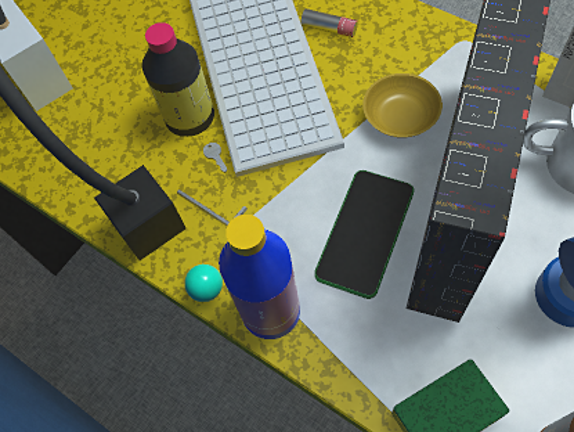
Q: Find out if the bowl at 403,105 is farther than 31cm from the camera
Return a boolean.
A: True
Q: Which of the two, point 571,303 or the battery at 329,22, is further from the camera?
A: The battery at 329,22.
Q: Which of the two, point 560,297 or the keyboard at 259,58, is further from the camera?
A: The keyboard at 259,58.
Q: Point 116,356 closer than point 299,105? Return a boolean.
A: False
Q: For this image, determine the depth of point 148,378. (in cm)
A: 135cm.
Q: I want to know how far point 60,425 is from the camera. (in cm)
A: 90cm.
